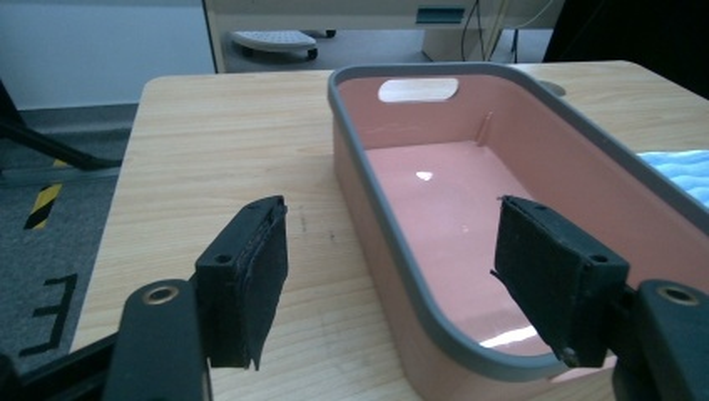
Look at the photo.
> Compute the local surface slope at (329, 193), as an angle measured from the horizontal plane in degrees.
0
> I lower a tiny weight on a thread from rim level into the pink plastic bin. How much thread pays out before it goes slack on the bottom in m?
0.09
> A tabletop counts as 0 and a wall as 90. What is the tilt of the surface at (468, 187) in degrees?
1
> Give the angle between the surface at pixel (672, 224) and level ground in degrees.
84
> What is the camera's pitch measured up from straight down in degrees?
47
